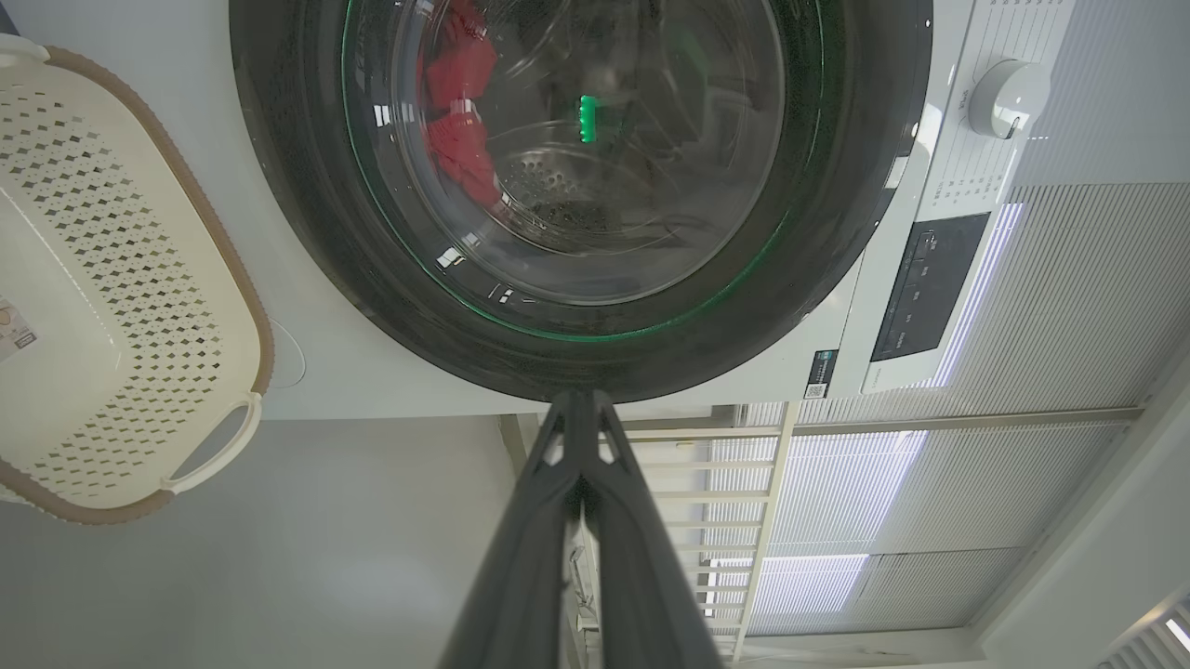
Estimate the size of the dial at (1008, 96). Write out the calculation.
True size ≈ 5.9 cm
Edge pixels: (990, 137), (1024, 62)
Size in pixels = √((1024 - 990)² + (137 - 62)²) = 82 px
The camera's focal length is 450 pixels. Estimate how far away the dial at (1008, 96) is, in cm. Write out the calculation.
Depth = focal length · true size / size in pixels = 450 · 5.9 / 82 = 32.4 cm
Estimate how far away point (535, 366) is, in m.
0.439
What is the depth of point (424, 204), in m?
0.394
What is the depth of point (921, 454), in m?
1.783
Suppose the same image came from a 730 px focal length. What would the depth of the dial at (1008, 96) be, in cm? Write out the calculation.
Depth = focal length · true size / size in pixels = 730 · 5.9 / 82 = 52.5 cm
